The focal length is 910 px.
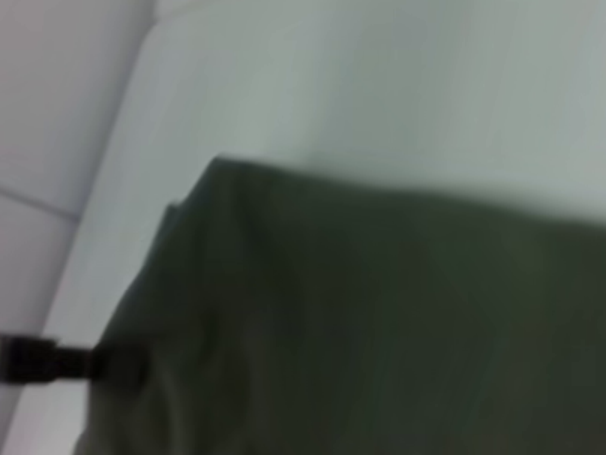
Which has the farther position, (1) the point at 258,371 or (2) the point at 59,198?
(2) the point at 59,198

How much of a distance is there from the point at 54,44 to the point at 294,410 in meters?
0.58

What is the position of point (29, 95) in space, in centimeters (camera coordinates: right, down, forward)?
(-26.3, -12.7, 89.2)

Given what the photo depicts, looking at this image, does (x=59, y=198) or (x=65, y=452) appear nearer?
(x=65, y=452)

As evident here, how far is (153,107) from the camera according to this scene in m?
0.83

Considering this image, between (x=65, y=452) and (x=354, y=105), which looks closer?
(x=354, y=105)

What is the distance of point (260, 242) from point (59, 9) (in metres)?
0.48

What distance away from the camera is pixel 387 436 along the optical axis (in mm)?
391

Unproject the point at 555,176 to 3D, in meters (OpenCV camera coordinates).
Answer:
(0.105, -0.021, 0.375)

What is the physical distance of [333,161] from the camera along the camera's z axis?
532mm

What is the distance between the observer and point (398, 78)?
50.1cm

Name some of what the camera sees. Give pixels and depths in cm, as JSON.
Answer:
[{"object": "shirt", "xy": [452, 383], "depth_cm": 37.0}]

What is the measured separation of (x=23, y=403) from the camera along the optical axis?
2.781 feet

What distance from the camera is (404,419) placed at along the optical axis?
38.6 centimetres

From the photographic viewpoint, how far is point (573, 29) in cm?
39.6

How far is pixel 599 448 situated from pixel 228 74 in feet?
1.57

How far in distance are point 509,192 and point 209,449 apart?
0.705 ft

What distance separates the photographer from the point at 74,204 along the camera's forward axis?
0.92 m
